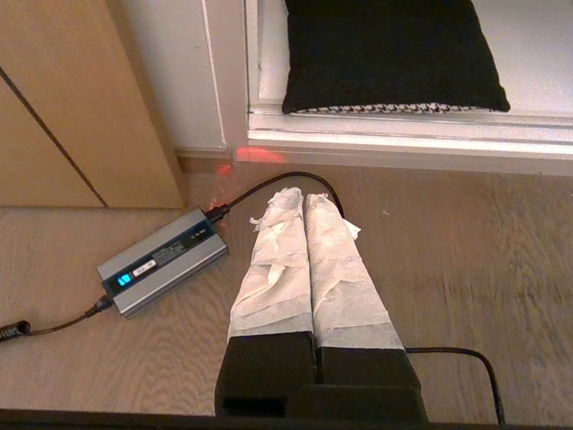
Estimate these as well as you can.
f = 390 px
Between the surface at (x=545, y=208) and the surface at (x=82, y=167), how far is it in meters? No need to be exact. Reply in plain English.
The 3D distance between the surface at (x=82, y=167) and the surface at (x=545, y=208) comes to 0.92m.
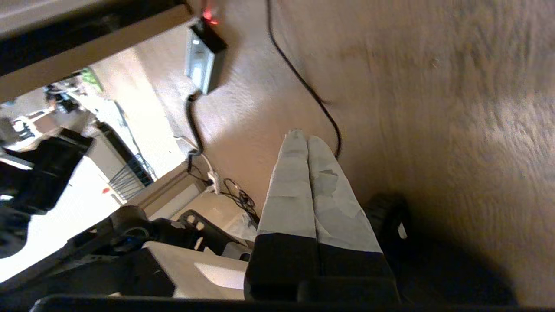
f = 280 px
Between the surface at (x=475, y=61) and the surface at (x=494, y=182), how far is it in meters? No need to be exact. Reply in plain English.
The 3D distance between the surface at (x=494, y=182) and the surface at (x=475, y=61) comes to 0.22m.
